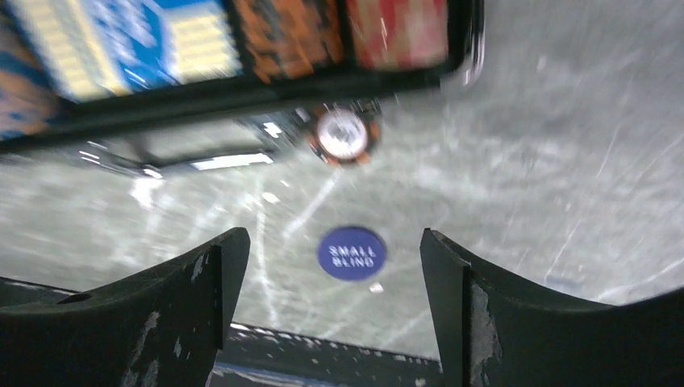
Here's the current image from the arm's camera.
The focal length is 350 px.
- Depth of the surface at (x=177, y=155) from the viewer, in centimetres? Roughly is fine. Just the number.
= 21
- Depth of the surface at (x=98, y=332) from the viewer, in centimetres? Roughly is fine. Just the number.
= 6
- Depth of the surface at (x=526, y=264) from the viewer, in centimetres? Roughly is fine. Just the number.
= 25
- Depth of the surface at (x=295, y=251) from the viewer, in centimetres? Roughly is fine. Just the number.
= 25
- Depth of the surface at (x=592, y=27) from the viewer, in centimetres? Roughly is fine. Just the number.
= 17
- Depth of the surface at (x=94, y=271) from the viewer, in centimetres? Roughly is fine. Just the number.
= 27
